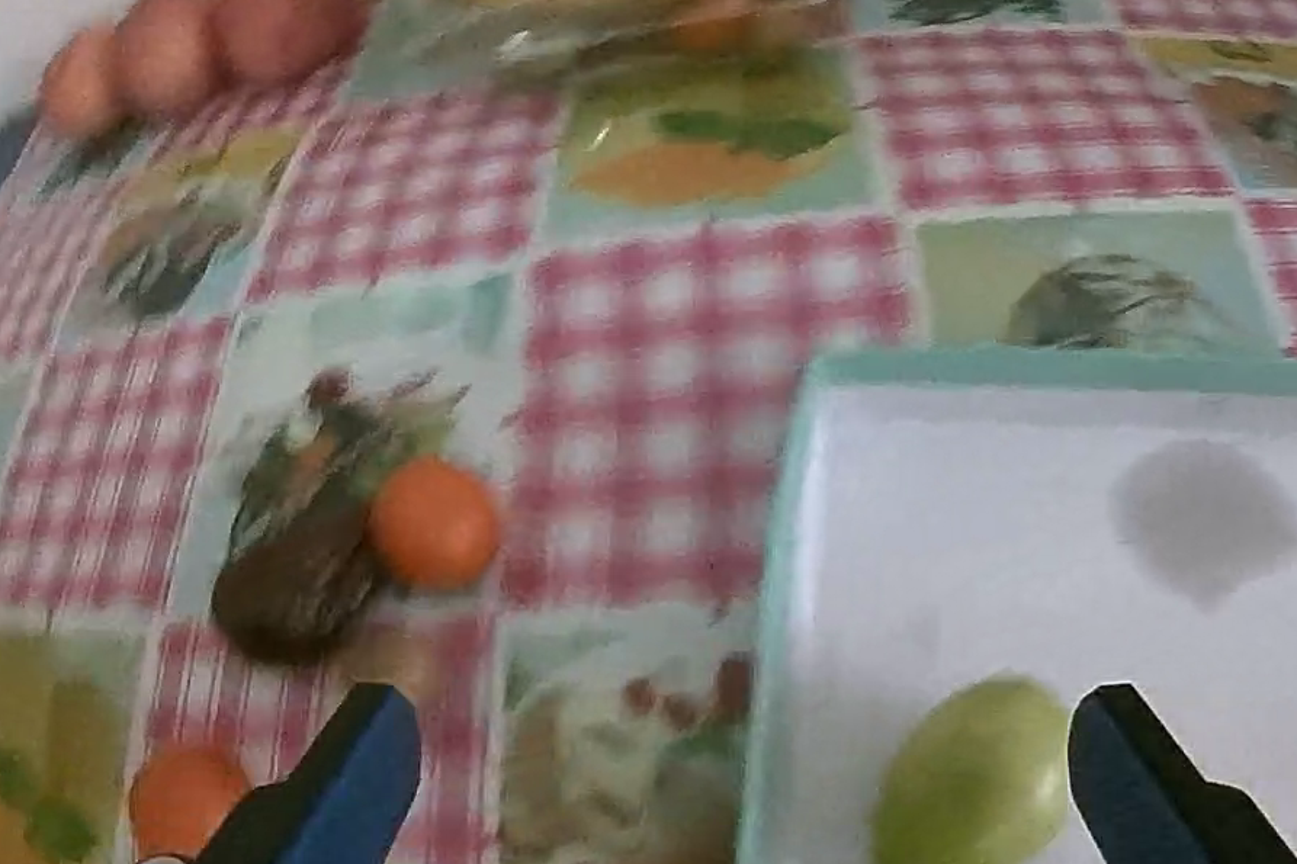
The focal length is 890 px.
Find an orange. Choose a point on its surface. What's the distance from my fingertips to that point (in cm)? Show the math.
Where the fingertips would meet: at (745, 698), depth ≈ 12.9 cm
Orange: at (432, 511), depth ≈ 22.0 cm
Forward = object depth - fingertip depth = 22.0 - 12.9 = 9.1 cm
Right of the fingertips ≈ -8.0 cm
Down from the fingertips ≈ -2.1 cm
Distance = √(forward² + right² + down²) = √(9.1² + (-8.0)² + (-2.1)²) = 12.3 cm
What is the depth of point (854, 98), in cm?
31.7
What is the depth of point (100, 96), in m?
0.39
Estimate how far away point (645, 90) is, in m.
0.34
